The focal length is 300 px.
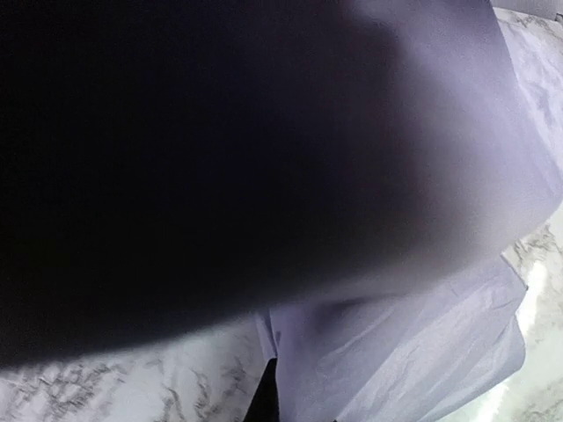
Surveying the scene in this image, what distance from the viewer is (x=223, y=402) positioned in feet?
0.528

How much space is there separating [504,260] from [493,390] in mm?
81

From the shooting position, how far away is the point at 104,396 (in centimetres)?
18.2

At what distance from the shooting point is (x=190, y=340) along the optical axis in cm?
19.3

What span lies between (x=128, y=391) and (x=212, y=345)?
0.085 metres

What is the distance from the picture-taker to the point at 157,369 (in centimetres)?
18.6

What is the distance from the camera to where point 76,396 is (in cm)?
18.7

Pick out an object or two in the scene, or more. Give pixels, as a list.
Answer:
- fabric [413, 343]

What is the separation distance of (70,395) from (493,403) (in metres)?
0.327

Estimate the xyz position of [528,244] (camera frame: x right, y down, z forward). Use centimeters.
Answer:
(16.3, 1.9, 15.4)

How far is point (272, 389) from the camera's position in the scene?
0.236 ft

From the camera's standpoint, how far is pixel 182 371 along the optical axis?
0.592 feet

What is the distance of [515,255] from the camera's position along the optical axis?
0.154 metres

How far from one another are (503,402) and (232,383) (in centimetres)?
16.4

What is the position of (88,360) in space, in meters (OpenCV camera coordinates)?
(-0.178, 0.129, 0.204)

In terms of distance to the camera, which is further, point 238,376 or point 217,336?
point 217,336
